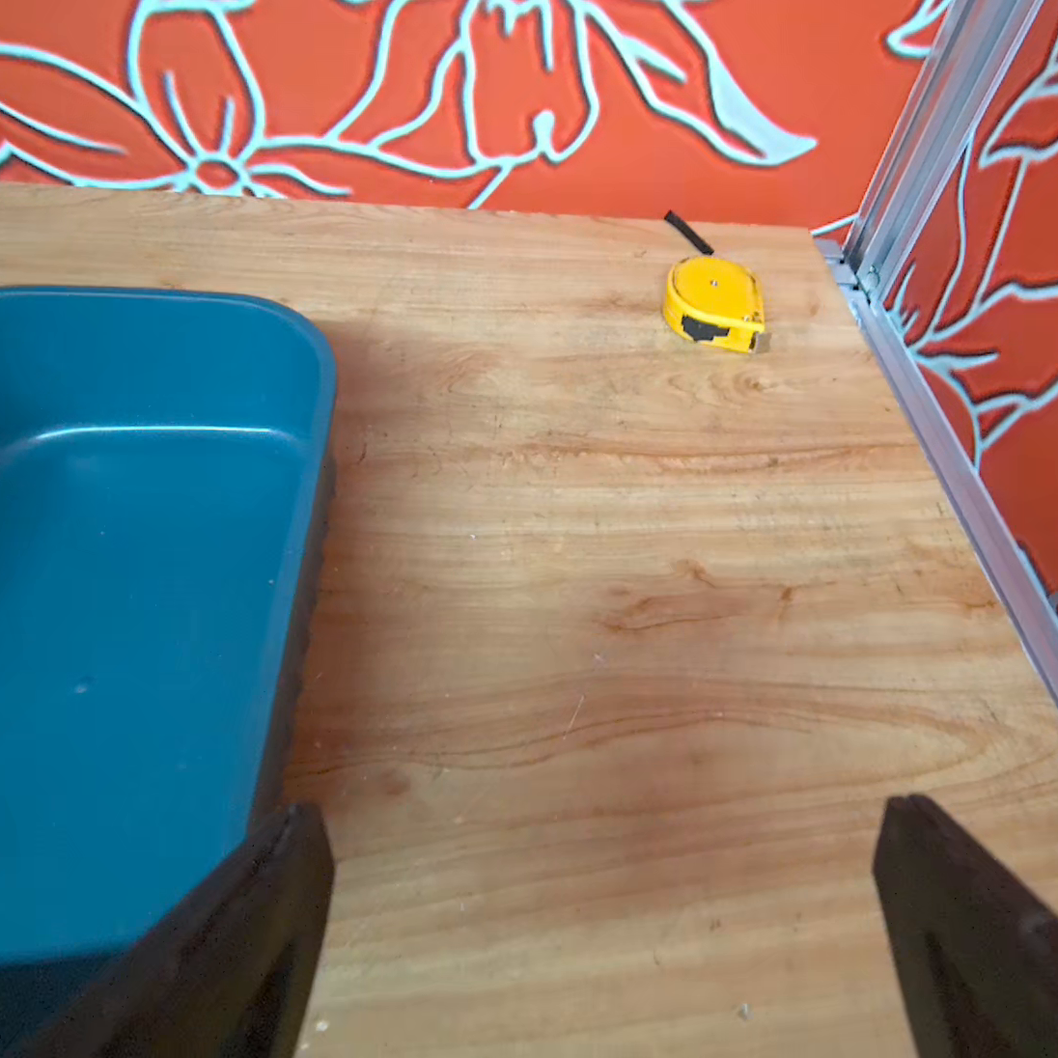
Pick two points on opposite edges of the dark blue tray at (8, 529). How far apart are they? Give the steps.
Physical span ≈ 20.9 cm
Edge pixels: (15, 290), (15, 965)
Apparent span = 965 − 290 = 675 px
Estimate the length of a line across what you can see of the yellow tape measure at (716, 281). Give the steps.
Physical span ≈ 5.6 cm
Edge pixels: (666, 280), (758, 283)
Apparent span = √((758 − 666)² + (283 − 280)²) = 92 px
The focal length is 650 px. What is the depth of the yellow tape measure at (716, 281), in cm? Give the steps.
Depth = focal length × physical span / apparent span = 650 × 5.6 / 92 = 39.6 cm
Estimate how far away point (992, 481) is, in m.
0.403
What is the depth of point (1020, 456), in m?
0.382
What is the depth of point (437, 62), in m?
0.399
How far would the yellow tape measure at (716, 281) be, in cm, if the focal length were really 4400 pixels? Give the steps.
Depth = focal length × physical span / apparent span = 4400 × 5.6 / 92 = 267.8 cm
